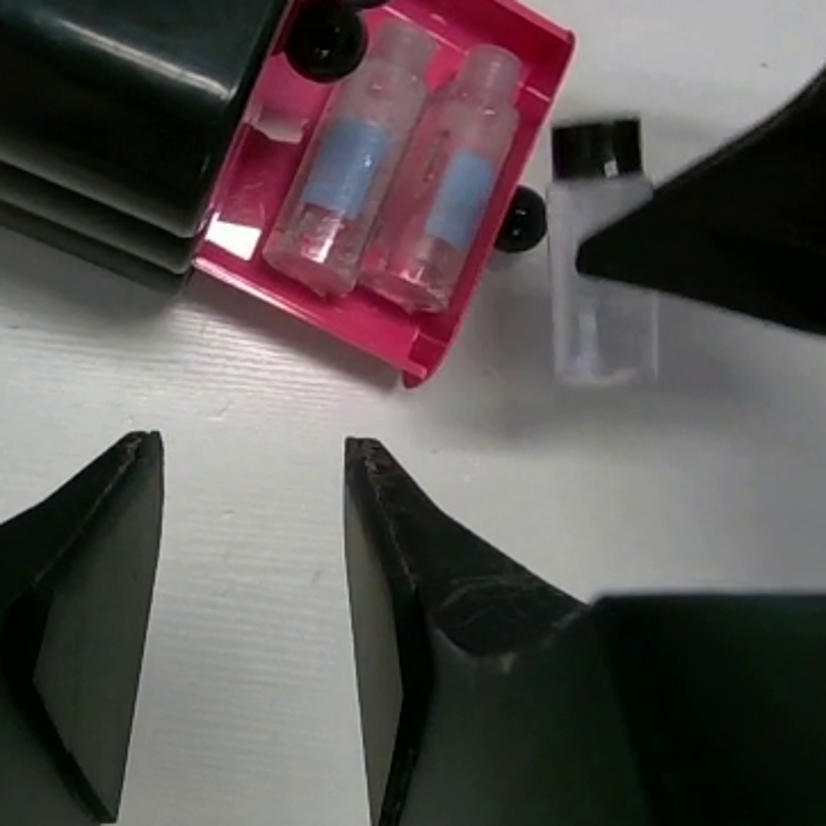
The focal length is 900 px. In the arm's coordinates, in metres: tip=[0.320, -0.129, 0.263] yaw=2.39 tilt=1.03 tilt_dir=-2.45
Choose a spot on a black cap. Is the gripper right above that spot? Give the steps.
Black cap: at (589, 151)
Spot straight below the gripper: (164, 469)
Error right in the image ≈ 0.129 m
Error up in the image ≈ 0.102 m
Image right, in the arm's axes = (cos(yaw), sin(yaw)) = (cos(2.39), sin(2.39)) = (-0.731, 0.683)
Image up, in the arm's axes = (-sin(yaw), cos(yaw)) = (-0.683, -0.731)
Move = error right * image right + error up * image up = 0.129 * (-0.731, 0.683) + 0.102 * (-0.683, -0.731) = (-0.164, 0.014) m
New position = tip + move = (0.320, -0.129) + (-0.164, 0.014) = (0.156, -0.115) m
Distance to move = sqrt((-0.164)^2 + 0.014^2) = 0.165 m
Lined up (within 0.02 m)? 0.165 >= 0.02, so no
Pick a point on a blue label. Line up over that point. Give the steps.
Blue label: at (352, 154)
Spot straight below the gripper: (164, 469)
Error right in the image ≈ 0.070 m
Error up in the image ≈ 0.127 m
Image right, in the arm's axes = (cos(yaw), sin(yaw)) = (cos(2.39), sin(2.39)) = (-0.731, 0.683)
Image up, in the arm's axes = (-sin(yaw), cos(yaw)) = (-0.683, -0.731)
Move = error right * image right + error up * image up = 0.070 * (-0.731, 0.683) + 0.127 * (-0.683, -0.731) = (-0.138, -0.045) m
New position = tip + move = (0.320, -0.129) + (-0.138, -0.045) = (0.182, -0.174) m
Distance to move = sqrt((-0.138)^2 + (-0.045)^2) = 0.145 m
Lined up before the move (within 0.02 m)? 0.145 >= 0.02, so no
